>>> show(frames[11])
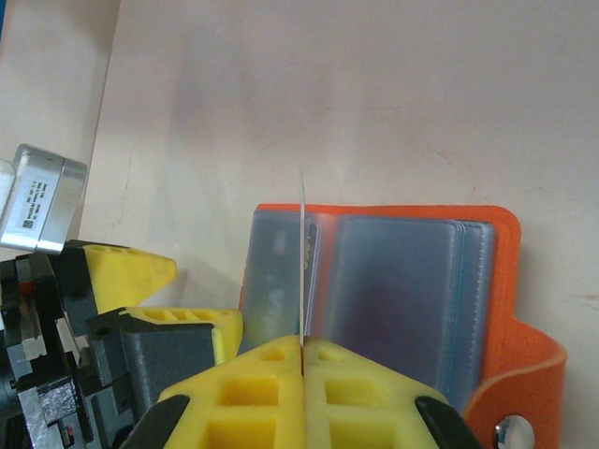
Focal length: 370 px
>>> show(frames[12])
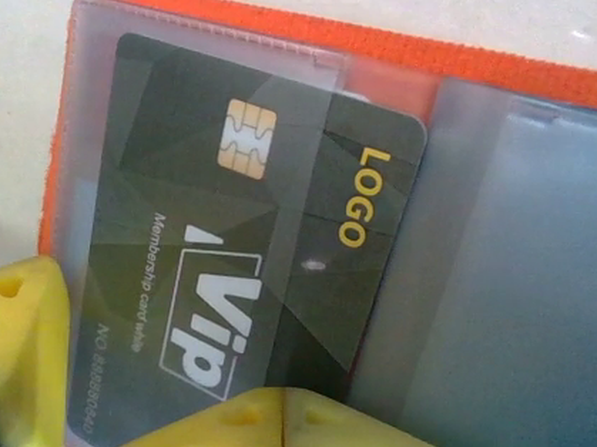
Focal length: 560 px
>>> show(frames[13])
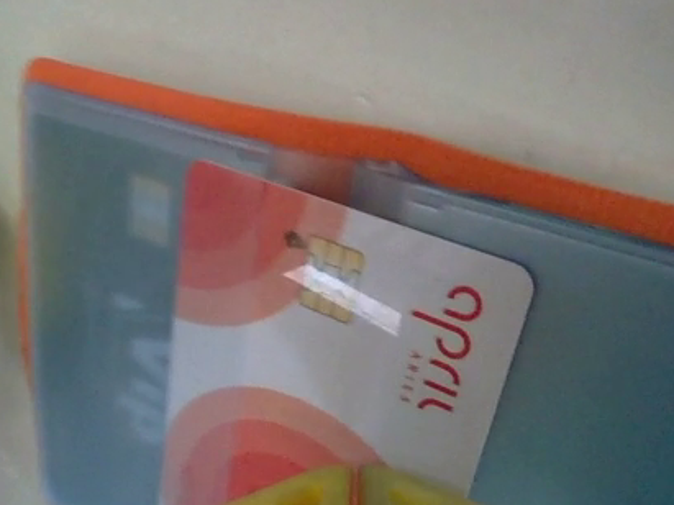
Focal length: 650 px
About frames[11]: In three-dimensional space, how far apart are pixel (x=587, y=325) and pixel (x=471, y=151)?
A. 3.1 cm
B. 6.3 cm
B.
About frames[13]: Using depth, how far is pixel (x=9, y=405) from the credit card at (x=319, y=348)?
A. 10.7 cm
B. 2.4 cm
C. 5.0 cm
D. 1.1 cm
A.
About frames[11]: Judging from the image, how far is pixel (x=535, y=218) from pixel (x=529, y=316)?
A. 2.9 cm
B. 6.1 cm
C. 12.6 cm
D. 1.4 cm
A.
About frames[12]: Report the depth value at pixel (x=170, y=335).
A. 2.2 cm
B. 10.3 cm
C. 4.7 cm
B.
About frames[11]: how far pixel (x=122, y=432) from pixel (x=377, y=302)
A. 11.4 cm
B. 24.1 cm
A.
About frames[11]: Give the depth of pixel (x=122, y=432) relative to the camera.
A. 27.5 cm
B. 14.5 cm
B.
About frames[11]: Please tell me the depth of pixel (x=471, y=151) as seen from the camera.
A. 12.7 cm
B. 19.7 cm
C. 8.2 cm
A.
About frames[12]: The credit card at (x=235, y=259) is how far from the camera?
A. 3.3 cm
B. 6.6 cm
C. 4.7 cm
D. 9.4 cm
D.
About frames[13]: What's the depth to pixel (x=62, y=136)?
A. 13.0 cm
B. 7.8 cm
A.
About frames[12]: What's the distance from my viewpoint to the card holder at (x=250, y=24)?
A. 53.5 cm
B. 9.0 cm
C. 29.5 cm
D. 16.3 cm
B.
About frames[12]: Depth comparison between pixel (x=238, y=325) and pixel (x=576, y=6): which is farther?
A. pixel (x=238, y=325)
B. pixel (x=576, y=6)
A.
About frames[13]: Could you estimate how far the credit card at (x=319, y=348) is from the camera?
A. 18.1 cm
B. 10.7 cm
B.
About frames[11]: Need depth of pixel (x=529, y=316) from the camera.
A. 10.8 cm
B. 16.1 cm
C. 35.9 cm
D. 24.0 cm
A.
